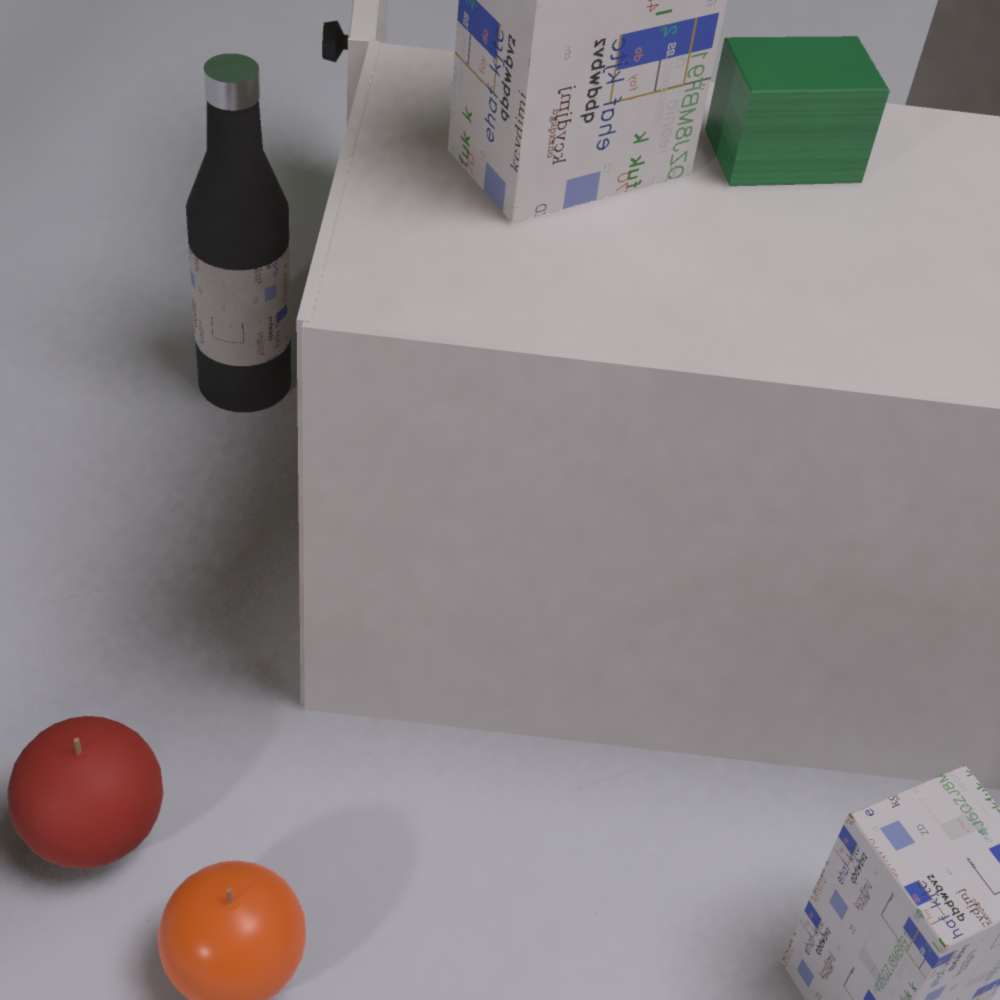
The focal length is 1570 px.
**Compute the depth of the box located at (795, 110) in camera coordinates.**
About 72.4 centimeters

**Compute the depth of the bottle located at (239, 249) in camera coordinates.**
About 91.1 centimeters

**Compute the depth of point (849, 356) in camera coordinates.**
About 67.3 centimeters

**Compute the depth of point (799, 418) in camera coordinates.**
About 67.1 centimeters

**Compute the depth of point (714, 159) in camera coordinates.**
About 76.6 centimeters

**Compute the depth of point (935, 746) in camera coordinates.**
About 83.2 centimeters

